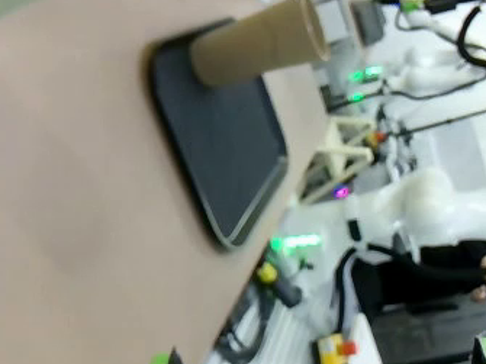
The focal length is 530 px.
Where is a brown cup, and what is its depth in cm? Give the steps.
Pixel: (282, 35)
Endpoints: (247, 18), (265, 70)
Apparent span = √((265 − 247)² + (70 − 18)²) = 55 px
Real span ≈ 6.6 cm
Depth = focal length × real span / apparent span = 530 × 6.6 / 55 = 63.6 cm
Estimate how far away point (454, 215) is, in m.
1.038
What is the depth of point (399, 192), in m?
1.116
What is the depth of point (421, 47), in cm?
282.1
